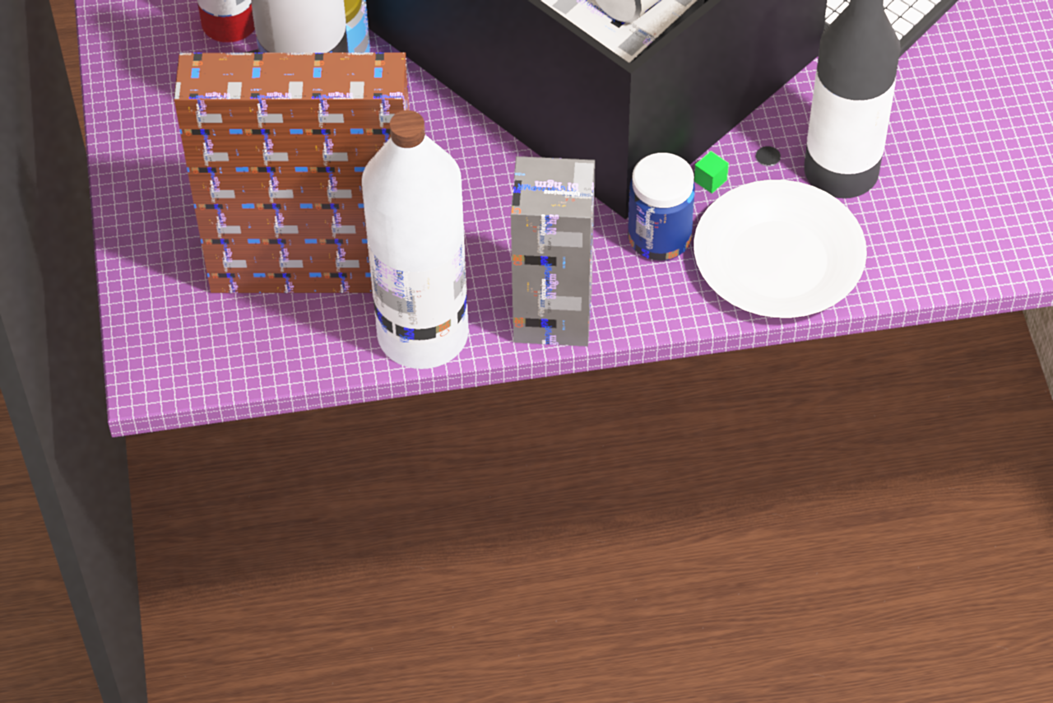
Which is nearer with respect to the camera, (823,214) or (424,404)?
(823,214)

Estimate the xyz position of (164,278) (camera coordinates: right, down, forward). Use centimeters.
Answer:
(-35.5, -7.1, 244.9)

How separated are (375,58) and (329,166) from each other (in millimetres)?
115

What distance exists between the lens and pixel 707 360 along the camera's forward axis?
3.41 meters

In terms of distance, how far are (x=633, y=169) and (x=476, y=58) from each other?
20.5cm

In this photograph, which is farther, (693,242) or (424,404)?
(424,404)

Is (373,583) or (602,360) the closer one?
(602,360)

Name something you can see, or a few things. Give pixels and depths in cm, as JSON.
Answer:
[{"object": "plate", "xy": [780, 249], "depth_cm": 245.8}, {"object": "bottle", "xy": [416, 246], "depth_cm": 222.8}]

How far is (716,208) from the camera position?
97.08 inches

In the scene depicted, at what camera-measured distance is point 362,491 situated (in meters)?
3.30

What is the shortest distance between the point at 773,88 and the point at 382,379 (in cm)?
52.6

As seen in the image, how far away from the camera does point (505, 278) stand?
2446 mm

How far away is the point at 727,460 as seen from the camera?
3321 mm

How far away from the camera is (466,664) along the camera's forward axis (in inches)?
124.10

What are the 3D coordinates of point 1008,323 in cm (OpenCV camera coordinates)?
(66.4, -3.9, 344.3)

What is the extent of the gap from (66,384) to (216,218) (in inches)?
16.18

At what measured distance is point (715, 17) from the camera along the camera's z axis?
2368 mm

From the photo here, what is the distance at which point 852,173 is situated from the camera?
8.088 ft
